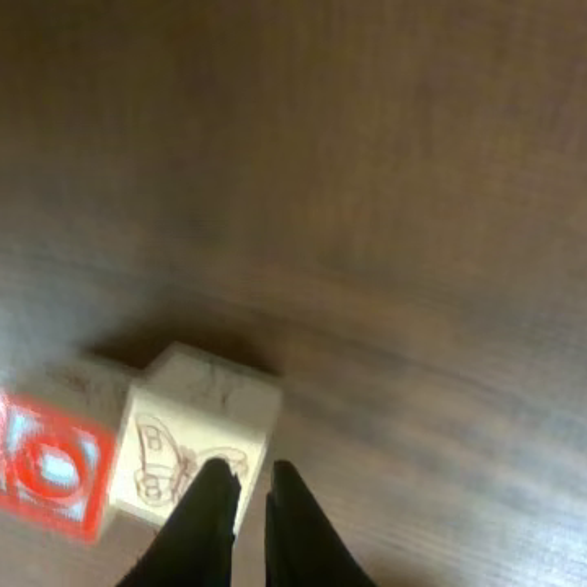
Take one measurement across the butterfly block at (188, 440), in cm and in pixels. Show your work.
Real size ≈ 3.1 cm
Opposite edges: (123, 420), (262, 464)
Apparent size = √((262 − 123)² + (464 − 420)²) = 146 px
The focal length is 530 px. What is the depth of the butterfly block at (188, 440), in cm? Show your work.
Distance from the camera = focal length × real size / apparent size = 530 × 3.1 / 146 = 11.3 cm
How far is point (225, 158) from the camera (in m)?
0.13
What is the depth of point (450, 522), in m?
0.14
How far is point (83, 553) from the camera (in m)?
0.16
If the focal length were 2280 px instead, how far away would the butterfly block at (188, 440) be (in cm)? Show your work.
Distance from the camera = focal length × real size / apparent size = 2280 × 3.1 / 146 = 48.4 cm
